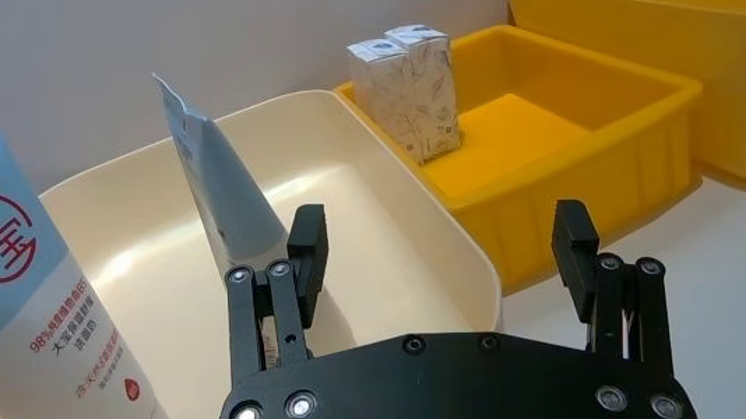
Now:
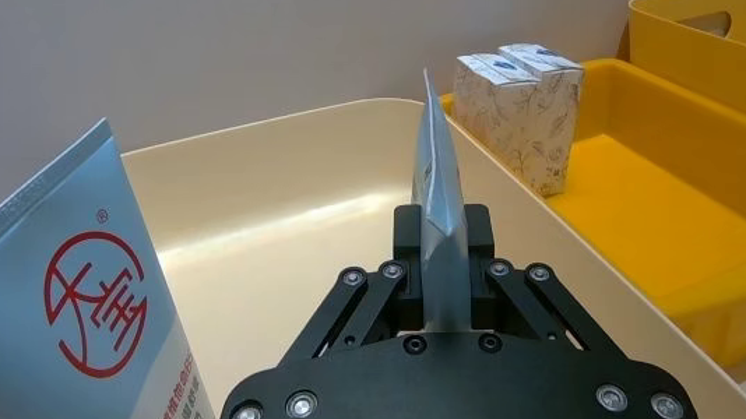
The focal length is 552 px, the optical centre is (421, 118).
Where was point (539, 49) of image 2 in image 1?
[417, 27]
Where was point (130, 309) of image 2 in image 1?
[20, 244]
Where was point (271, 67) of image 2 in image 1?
[191, 82]
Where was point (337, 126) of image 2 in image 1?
[258, 123]
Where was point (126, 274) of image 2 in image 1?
[15, 222]
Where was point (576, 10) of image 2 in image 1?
out of view
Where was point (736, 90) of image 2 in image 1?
[579, 30]
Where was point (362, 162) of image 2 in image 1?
[288, 150]
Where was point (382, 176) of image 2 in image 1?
[308, 160]
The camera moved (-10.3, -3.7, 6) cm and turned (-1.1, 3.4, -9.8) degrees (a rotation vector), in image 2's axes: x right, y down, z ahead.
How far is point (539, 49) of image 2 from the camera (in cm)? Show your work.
Match in image 1: (417, 27)
Lens distortion: small
Corrected for the turn = (417, 27) rotated by (1.1, -3.4, 9.8) degrees = (401, 14)
Parallax in x = 401 - 539 = -138 px
Pixels from centre = 401 - 421 = -20 px
Depth = (focal length · move right - pixels from centre · move ahead) / parallax = (552 · (-10.3) - (-20) · 6) / (-138) = (-5685.6 - (-120)) / (-138) = -5565.6 / (-138) = 40.3 cm
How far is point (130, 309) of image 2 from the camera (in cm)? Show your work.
Match in image 1: (20, 244)
Lens distortion: small
Corrected for the turn = (20, 244) rotated by (1.1, -3.4, 9.8) degrees = (-47, 163)
Parallax in x = -47 - 130 = -177 px
Pixels from centre = -47 - 421 = -468 px
Depth = (focal length · move right - pixels from centre · move ahead) / parallax = (552 · (-10.3) - (-468) · 6) / (-177) = (-5685.6 - (-2808)) / (-177) = -2877.6 / (-177) = 16.3 cm
